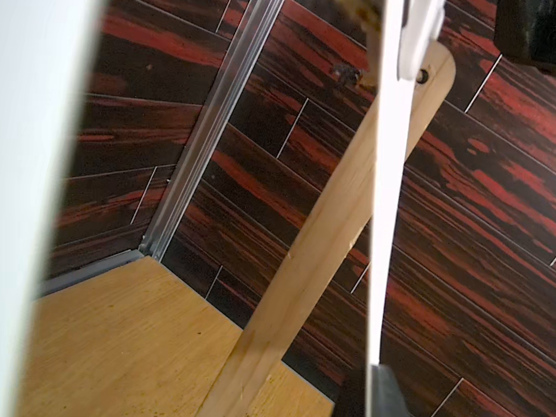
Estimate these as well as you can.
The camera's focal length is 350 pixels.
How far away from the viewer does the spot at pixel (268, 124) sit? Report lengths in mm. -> It's 589 mm away.
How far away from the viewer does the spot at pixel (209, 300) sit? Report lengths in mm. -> It's 708 mm away.
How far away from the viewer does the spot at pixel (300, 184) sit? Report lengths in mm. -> It's 585 mm away.
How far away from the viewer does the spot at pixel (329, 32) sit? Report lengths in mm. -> It's 516 mm away.
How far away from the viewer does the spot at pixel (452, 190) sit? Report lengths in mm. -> It's 477 mm away.
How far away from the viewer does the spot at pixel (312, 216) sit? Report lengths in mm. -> It's 180 mm away.
